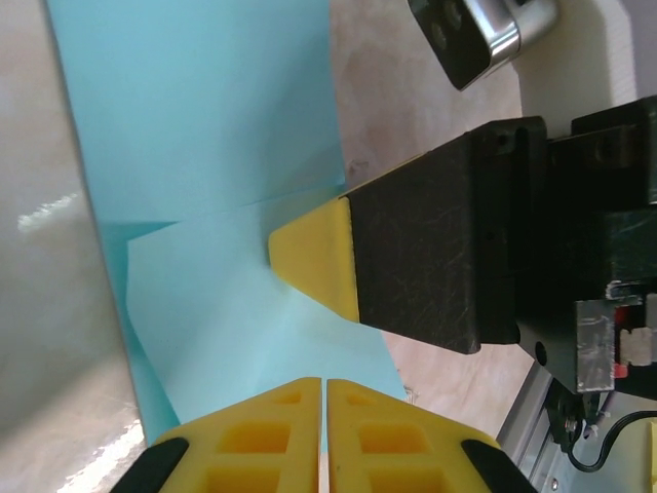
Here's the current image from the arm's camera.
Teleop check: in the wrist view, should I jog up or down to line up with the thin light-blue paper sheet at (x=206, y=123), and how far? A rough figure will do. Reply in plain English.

That's 5 cm up, gripper frame.

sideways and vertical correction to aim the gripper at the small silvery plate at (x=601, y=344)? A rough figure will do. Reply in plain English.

Jog 6 cm right and 2 cm up.

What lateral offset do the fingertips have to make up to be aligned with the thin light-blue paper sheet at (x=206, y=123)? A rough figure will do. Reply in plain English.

About 4 cm left, I think.

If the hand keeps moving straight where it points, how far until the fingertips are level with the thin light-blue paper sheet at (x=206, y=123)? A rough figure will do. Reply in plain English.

Approx. 6 cm.

